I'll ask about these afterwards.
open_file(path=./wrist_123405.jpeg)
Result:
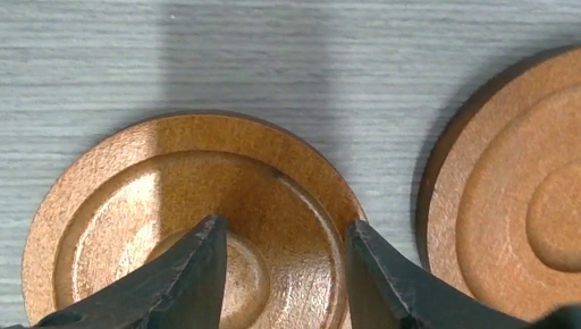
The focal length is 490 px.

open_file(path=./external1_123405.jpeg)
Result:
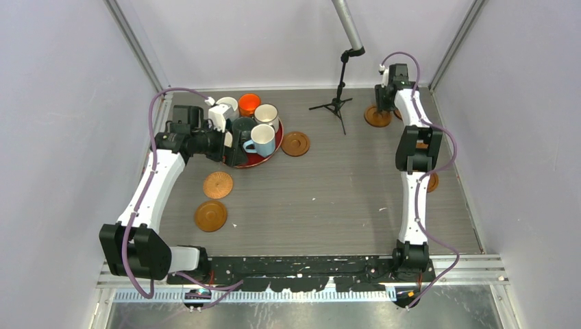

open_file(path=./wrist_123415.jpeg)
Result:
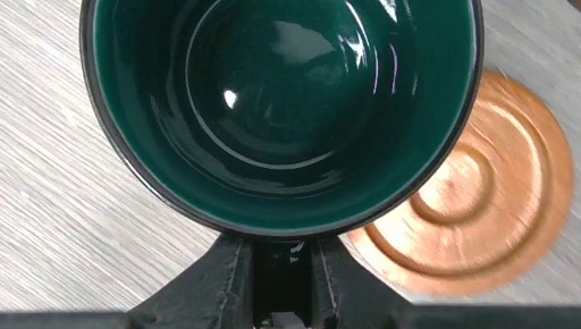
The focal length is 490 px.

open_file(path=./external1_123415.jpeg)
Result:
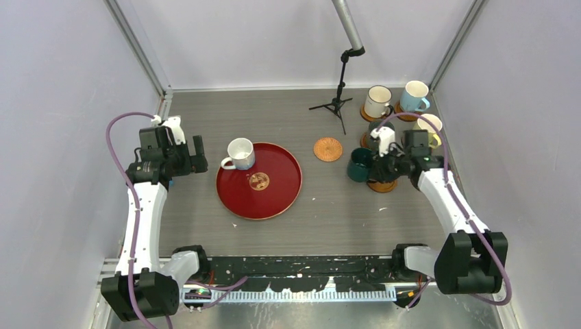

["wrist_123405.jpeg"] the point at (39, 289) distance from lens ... 14.7cm
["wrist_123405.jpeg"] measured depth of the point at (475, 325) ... 7.0cm
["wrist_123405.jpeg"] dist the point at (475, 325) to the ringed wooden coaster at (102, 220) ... 11.3cm
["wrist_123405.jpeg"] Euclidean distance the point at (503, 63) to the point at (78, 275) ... 14.6cm
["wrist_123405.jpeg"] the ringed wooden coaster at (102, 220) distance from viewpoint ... 14.7cm
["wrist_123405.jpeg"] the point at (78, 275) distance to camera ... 14.9cm
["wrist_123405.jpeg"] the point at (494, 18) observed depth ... 14.9cm
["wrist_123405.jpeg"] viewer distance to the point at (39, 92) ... 14.2cm
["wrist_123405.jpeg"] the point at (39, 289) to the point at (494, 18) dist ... 16.0cm
